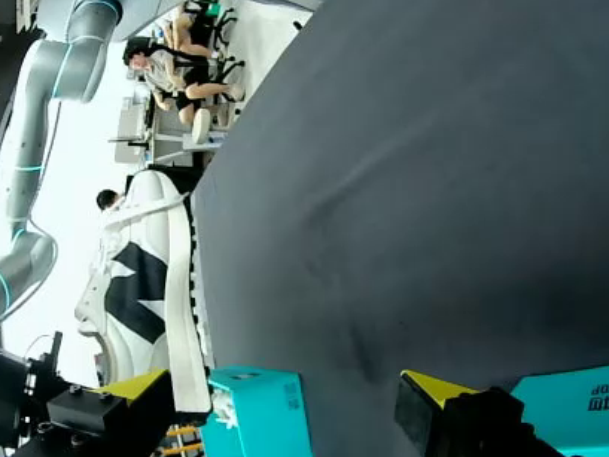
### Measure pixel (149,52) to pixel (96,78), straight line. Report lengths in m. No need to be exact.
2.8 m

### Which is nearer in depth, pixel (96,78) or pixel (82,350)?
pixel (96,78)

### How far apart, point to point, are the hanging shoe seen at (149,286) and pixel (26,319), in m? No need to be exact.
3.3 m

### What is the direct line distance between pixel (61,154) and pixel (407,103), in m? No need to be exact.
3.9 m

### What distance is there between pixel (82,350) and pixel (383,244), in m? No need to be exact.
3.2 m

